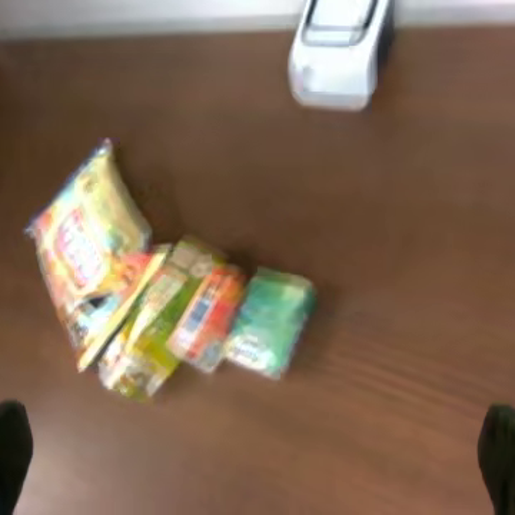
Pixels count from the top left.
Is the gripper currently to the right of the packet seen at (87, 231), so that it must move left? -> Yes.
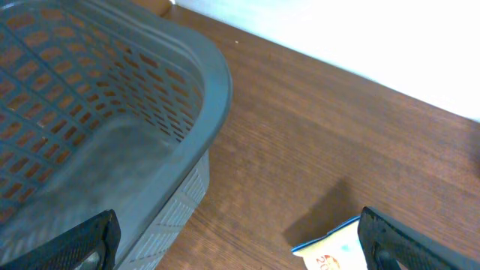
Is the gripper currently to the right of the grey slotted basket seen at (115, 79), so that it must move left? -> Yes.
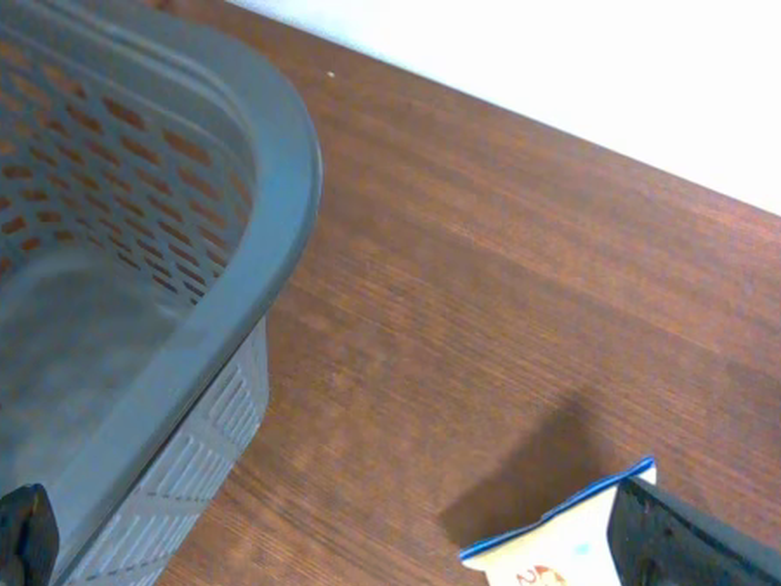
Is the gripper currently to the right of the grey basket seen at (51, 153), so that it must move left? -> Yes.
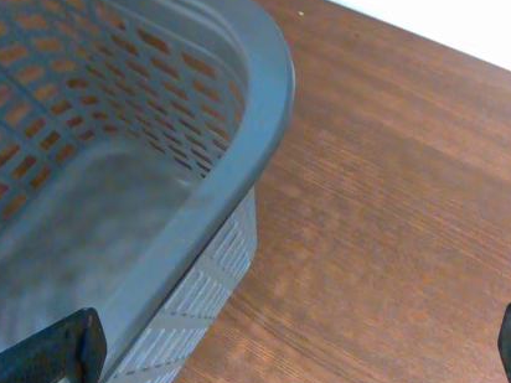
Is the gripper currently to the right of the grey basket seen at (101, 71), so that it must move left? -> Yes.
